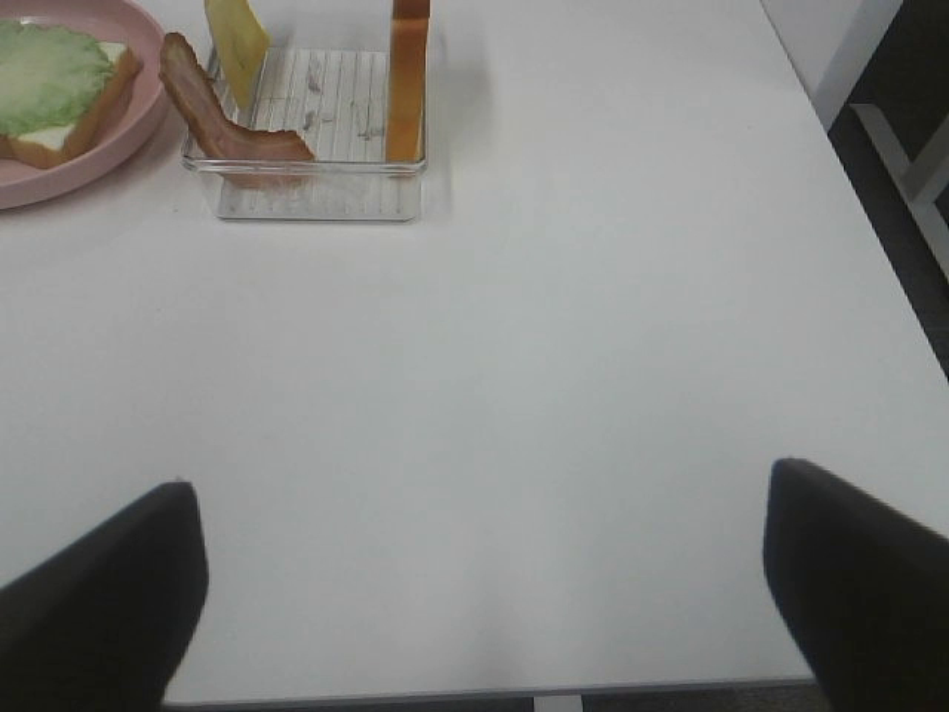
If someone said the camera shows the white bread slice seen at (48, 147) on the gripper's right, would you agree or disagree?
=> Disagree.
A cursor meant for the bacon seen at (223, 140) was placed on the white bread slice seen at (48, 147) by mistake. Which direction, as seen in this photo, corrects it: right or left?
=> Right.
